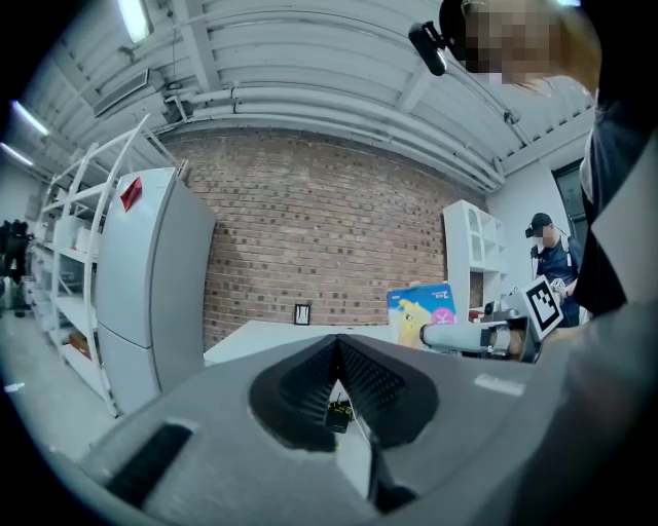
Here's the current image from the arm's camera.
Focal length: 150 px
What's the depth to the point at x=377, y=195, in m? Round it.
Roughly 1.34 m.

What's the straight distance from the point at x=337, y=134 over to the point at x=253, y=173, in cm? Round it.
Just about 94 cm.

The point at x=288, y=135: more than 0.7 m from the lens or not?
Yes.

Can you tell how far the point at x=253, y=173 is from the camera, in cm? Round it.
Approximately 114 cm.

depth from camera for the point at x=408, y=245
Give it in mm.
Maybe 1336 mm.

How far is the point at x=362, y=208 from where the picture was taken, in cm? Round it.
The camera is 129 cm from the point at x=362, y=208.

